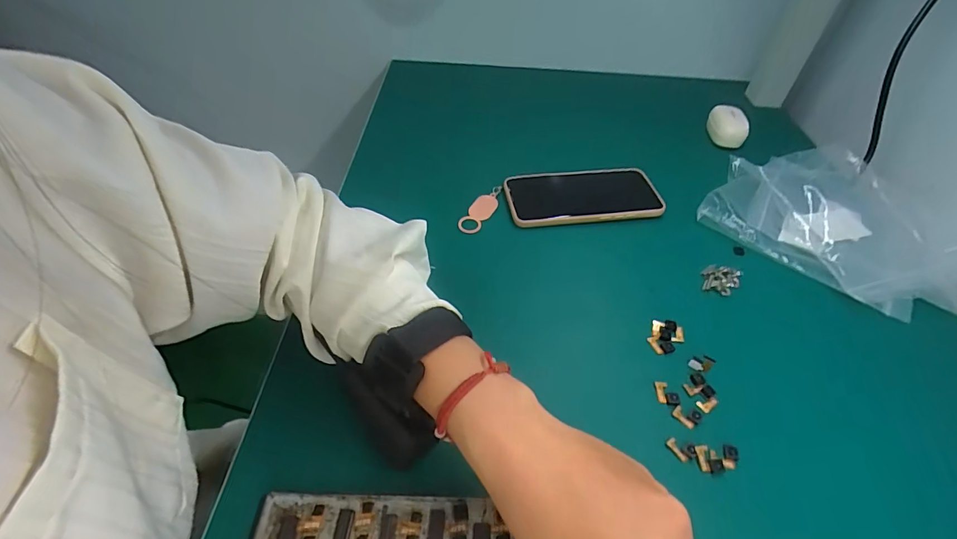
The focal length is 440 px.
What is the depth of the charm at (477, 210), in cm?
46.6
